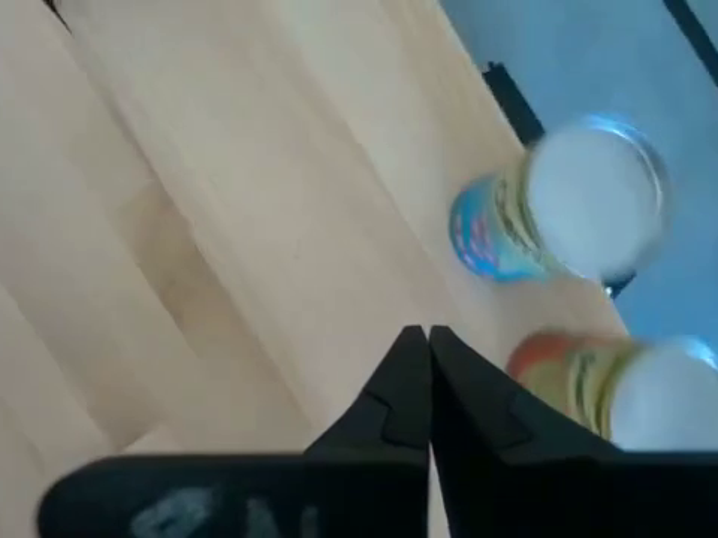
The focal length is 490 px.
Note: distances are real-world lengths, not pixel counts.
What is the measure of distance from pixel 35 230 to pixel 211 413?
203mm

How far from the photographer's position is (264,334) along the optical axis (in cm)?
26.7

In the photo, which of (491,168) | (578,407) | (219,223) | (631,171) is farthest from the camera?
(491,168)

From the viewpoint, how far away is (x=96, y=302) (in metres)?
0.393

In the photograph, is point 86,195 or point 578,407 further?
point 86,195

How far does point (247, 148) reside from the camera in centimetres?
27.1

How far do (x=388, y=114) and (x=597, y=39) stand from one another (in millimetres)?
1443

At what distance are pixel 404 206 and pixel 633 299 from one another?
135.0 centimetres

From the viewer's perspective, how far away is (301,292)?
0.271 m

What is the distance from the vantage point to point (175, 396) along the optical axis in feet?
1.304

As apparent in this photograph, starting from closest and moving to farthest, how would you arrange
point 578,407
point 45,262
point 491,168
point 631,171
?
1. point 631,171
2. point 578,407
3. point 491,168
4. point 45,262

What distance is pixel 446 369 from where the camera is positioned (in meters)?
0.079

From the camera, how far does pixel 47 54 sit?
39.8 cm

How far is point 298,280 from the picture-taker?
27.2cm

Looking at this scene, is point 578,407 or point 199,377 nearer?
point 578,407

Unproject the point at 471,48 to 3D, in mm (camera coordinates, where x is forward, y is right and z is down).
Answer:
(1344, 319, -621)

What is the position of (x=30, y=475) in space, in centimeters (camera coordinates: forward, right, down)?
(38.0, -25.4, 16.1)

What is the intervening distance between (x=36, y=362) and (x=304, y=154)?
0.931 feet

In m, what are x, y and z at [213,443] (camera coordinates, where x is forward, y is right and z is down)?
(0.399, -0.119, 0.143)

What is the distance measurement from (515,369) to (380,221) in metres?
0.119

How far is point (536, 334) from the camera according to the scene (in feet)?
0.940

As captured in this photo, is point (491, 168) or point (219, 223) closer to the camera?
point (219, 223)

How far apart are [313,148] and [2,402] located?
32.1 cm
